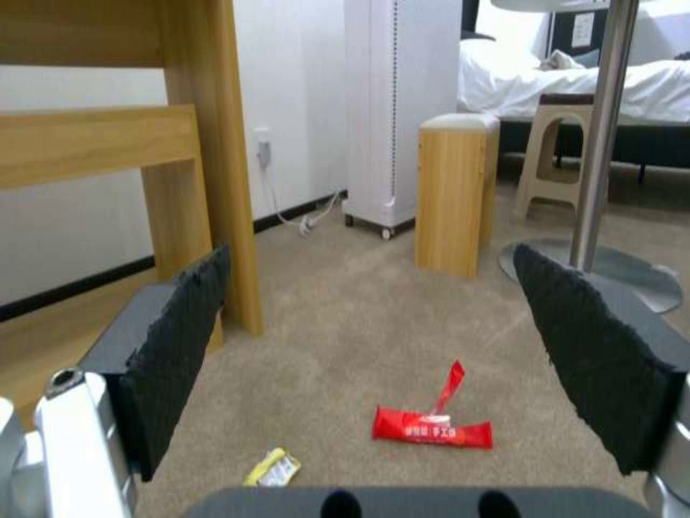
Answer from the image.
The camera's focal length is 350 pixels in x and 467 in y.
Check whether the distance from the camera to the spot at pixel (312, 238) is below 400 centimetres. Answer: yes
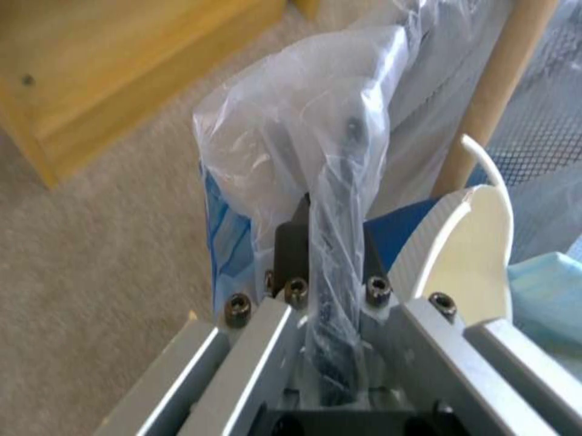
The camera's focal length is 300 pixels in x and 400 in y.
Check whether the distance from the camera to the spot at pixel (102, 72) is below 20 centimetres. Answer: no
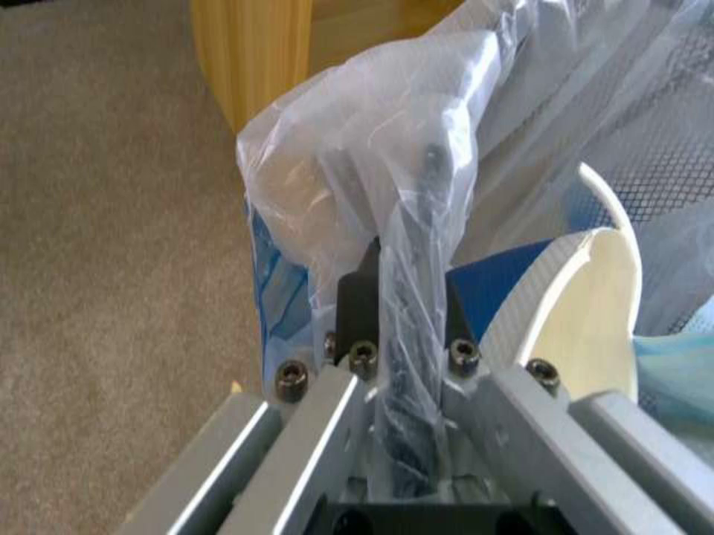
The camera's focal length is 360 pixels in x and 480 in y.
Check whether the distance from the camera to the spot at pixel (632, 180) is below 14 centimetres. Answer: no
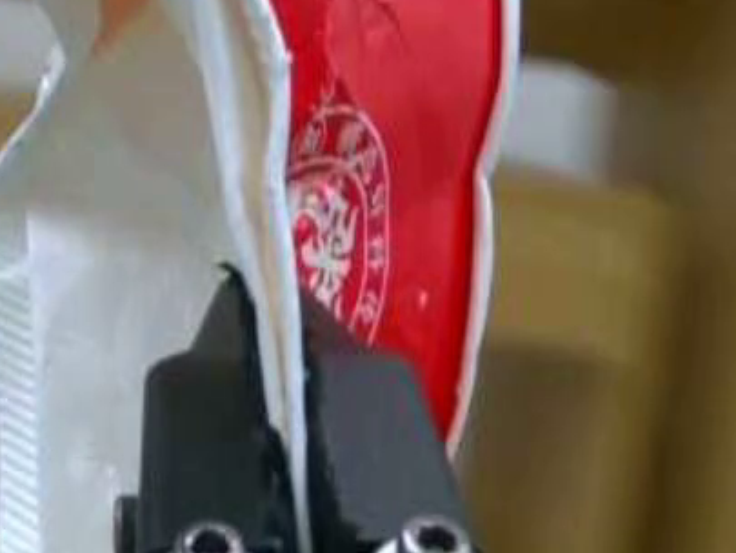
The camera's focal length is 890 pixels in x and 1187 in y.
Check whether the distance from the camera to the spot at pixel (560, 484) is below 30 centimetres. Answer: no
